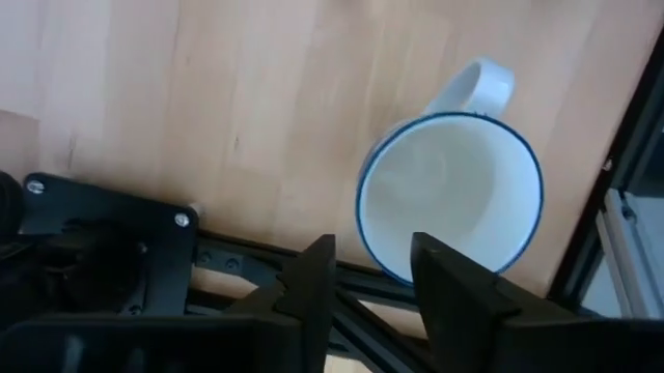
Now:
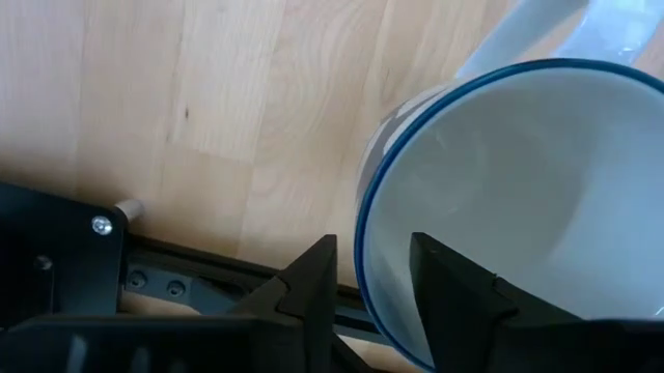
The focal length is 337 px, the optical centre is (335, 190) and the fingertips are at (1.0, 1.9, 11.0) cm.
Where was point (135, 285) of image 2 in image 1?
[203, 262]
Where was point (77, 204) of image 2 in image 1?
[165, 205]
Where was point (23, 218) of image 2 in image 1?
[128, 215]
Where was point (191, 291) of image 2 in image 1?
[242, 265]
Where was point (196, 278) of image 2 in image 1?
[246, 256]
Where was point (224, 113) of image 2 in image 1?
[263, 141]
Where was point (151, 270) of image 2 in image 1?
[215, 251]
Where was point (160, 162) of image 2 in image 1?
[218, 175]
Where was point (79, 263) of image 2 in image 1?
[165, 247]
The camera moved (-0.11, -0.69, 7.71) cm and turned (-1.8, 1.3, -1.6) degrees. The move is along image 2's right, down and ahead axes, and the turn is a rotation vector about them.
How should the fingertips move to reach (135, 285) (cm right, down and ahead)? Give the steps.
Same point in image 1: (203, 262)
Lens distortion: small
Without the rotation = (203, 262) rotated by (1.8, -1.3, 1.6) degrees = (193, 248)
Parallax in x = 193 - 135 = 58 px
Pixels from centre = 193 - 335 = -142 px
Depth = (focal length × move right - pixels from centre × move ahead) / parallax = (337 × (-0.11) - (-142) × 7.71) / 58 = (-37.07 - (-1094.82)) / 58 = 1057.75 / 58 = 18.2 cm
Right of the camera ≈ -11.0 cm
Down from the camera ≈ 5.2 cm
From the fingertips = (right, down, depth) - fingertips = (-11.0, 5.2, 18.2) - (1.0, 1.9, 11.0) = (-12.0, 3.3, 7.2) cm
If I closed now, would that point be between the fingertips? no
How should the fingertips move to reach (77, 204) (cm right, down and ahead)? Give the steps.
Same point in image 1: (165, 205)
Lens distortion: small
Without the rotation = (165, 205) rotated by (1.8, -1.3, 1.6) degrees = (155, 190)
Parallax in x = 155 - 77 = 78 px
Pixels from centre = 155 - 335 = -180 px
Depth = (focal length × move right - pixels from centre × move ahead) / parallax = (337 × (-0.11) - (-180) × 7.71) / 78 = (-37.07 - (-1387.8)) / 78 = 1350.73 / 78 = 17.3 cm
Right of the camera ≈ -13.4 cm
Down from the camera ≈ 0.8 cm
From the fingertips = (right, down, depth) - fingertips = (-13.4, 0.8, 17.3) - (1.0, 1.9, 11.0) = (-14.4, -1.1, 6.3) cm
If I closed now, would that point be between the fingertips? no
